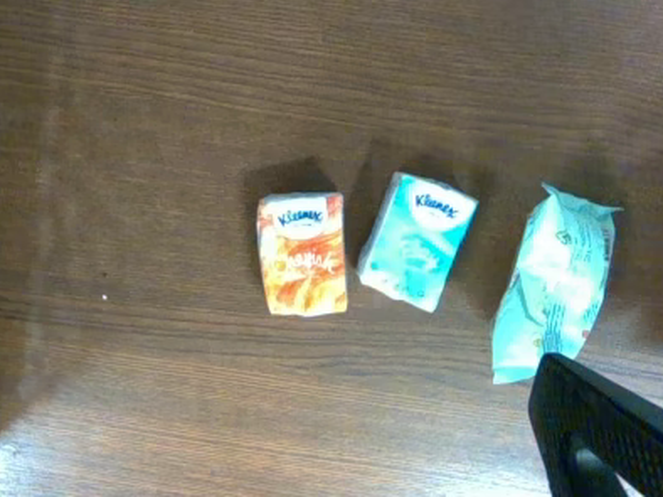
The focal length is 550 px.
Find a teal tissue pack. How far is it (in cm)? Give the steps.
Position in the image: (426, 211)
Edges: (392, 298), (438, 182)
Span in pixels = √((438 - 392)² + (298 - 182)²) = 125 px
Actual span ≈ 7.8 cm
Depth = focal length × actual span / span in pixels = 550 × 7.8 / 125 = 34.3 cm
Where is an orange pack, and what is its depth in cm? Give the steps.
Position in the image: (300, 218)
Edges: (299, 194), (304, 313)
Span in pixels = √((304 - 299)² + (313 - 194)²) = 119 px
Actual span ≈ 7.7 cm
Depth = focal length × actual span / span in pixels = 550 × 7.7 / 119 = 35.6 cm
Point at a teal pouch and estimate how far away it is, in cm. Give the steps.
Position in the image: (551, 305)
Edges: (526, 377), (585, 201)
Span in pixels = √((585 - 526)² + (377 - 201)²) = 186 px
Actual span ≈ 11.1 cm
Depth = focal length × actual span / span in pixels = 550 × 11.1 / 186 = 32.8 cm
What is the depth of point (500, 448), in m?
0.374
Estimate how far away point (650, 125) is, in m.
0.358
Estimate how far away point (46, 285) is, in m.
0.382
